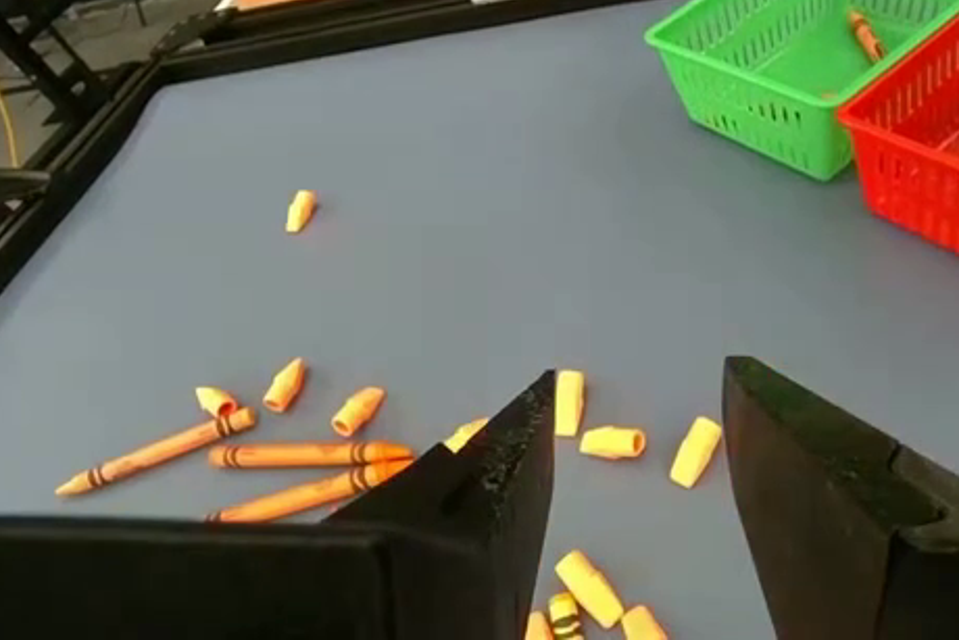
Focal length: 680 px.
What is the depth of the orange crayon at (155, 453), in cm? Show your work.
Physical size ≈ 9.5 cm
Edges: (57, 492), (254, 414)
Apparent size = √((254 - 57)² + (492 - 414)²) = 212 px
Depth = focal length × physical size / apparent size = 680 × 9.5 / 212 = 30.5 cm
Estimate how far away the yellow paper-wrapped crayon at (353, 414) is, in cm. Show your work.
Physical size ≈ 2.5 cm
Edges: (336, 432), (380, 388)
Apparent size = √((380 - 336)² + (432 - 388)²) = 62 px
Depth = focal length × physical size / apparent size = 680 × 2.5 / 62 = 27.4 cm
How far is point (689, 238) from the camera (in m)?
0.314
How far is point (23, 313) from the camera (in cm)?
40.0
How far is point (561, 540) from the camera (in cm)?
23.4
